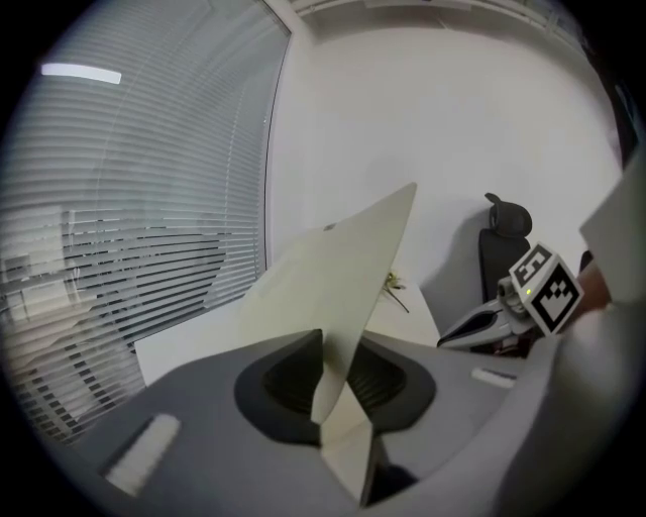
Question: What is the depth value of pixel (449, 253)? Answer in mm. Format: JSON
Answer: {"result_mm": 576}

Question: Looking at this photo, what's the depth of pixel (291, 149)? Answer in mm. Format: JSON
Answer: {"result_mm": 662}

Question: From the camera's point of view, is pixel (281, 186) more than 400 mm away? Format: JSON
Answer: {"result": true}

